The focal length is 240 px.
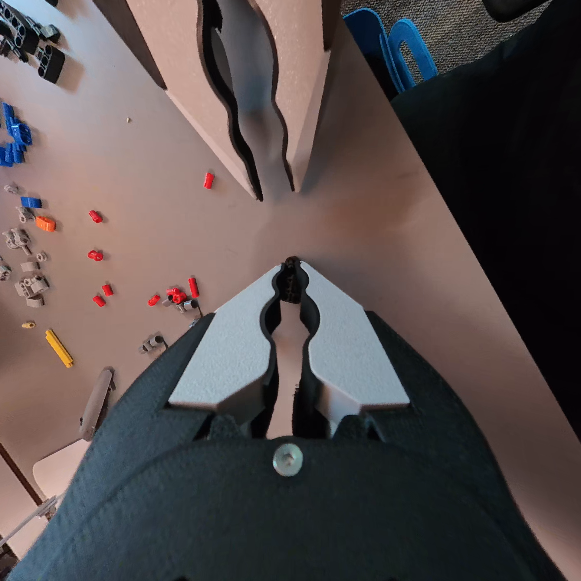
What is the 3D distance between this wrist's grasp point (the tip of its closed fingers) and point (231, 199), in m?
0.068

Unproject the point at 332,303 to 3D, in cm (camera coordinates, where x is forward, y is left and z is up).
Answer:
(9.9, -1.7, -0.5)

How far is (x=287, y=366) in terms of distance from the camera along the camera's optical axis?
0.625 feet

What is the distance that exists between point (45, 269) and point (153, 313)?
0.412ft

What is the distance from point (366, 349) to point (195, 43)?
0.127 metres

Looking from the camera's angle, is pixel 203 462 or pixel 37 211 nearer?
pixel 203 462

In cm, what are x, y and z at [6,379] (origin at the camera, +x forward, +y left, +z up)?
(29.4, 34.3, -10.7)

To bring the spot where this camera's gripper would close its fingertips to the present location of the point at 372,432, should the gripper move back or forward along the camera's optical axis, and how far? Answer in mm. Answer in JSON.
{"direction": "back", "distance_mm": 93}

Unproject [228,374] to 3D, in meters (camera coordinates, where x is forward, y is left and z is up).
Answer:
(0.071, 0.018, -0.024)

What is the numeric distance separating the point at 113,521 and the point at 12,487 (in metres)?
0.541

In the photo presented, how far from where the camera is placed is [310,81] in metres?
0.101

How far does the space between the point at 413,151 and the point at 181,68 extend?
12.1 cm

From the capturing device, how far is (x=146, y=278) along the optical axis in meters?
0.207

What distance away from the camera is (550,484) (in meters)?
0.158

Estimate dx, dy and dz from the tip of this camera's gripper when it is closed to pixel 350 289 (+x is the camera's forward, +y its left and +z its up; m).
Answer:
(0.013, -0.040, -0.015)

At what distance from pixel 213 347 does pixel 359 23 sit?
0.778 meters

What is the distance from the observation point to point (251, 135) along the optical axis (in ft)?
0.522

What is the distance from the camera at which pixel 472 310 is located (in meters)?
0.148

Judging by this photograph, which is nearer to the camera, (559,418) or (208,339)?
(208,339)

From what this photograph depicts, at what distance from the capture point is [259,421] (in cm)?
20.3

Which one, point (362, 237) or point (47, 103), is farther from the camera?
point (47, 103)

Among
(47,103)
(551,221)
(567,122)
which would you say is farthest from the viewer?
(47,103)

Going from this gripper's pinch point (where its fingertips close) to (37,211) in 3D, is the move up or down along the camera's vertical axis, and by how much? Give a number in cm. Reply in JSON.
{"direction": "up", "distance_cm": 5.6}

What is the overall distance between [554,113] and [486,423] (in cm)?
20.4

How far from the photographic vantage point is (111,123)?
0.183 meters

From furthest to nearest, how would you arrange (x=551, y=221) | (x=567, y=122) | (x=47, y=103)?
(x=47, y=103), (x=551, y=221), (x=567, y=122)

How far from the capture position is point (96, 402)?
24.6 centimetres
